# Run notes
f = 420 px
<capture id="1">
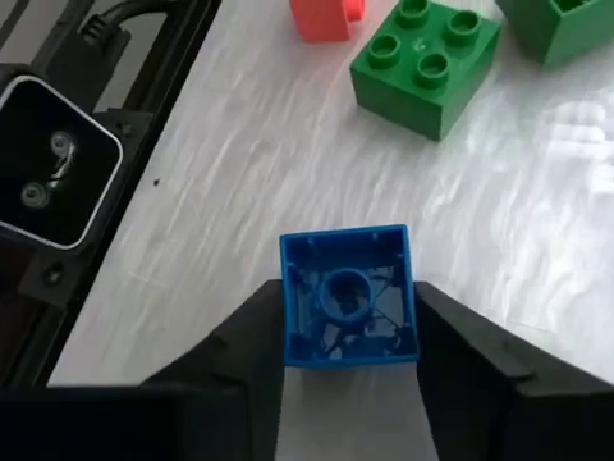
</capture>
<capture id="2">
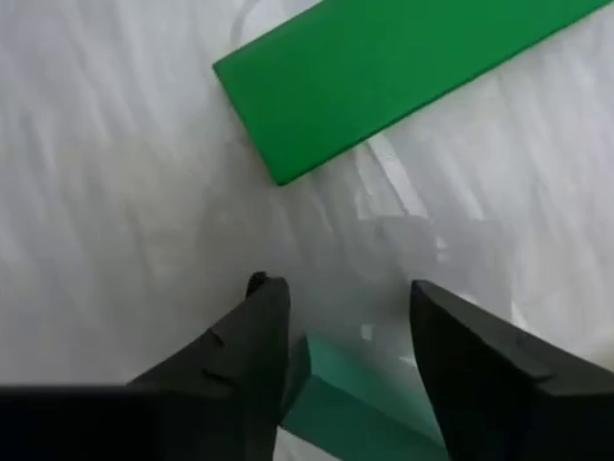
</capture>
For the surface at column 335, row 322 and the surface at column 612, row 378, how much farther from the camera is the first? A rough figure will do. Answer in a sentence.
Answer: The surface at column 335, row 322 sits 2 inches further back.
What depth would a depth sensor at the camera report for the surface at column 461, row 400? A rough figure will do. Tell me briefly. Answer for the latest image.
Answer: Approximately 3 inches.
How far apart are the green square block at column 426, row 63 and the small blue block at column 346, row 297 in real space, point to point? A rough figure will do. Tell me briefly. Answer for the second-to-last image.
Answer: About 3 inches, straight-line.
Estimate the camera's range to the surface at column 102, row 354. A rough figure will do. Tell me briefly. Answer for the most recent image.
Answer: About 4 inches from the camera.
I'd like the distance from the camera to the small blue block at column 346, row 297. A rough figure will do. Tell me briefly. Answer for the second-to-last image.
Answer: Somewhere near 4 inches.
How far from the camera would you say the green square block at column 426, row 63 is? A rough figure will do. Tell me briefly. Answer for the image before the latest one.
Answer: About 5 inches.
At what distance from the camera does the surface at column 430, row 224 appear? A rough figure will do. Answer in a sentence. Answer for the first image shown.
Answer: The camera is 5 inches from the surface at column 430, row 224.
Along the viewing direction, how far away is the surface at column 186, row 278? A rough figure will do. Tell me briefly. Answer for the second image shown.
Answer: Roughly 4 inches from the viewpoint.
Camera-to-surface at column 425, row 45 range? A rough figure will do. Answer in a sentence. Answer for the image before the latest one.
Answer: The depth is 5 inches.
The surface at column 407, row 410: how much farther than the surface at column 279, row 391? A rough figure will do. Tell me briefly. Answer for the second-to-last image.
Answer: Approximately 1 inch.
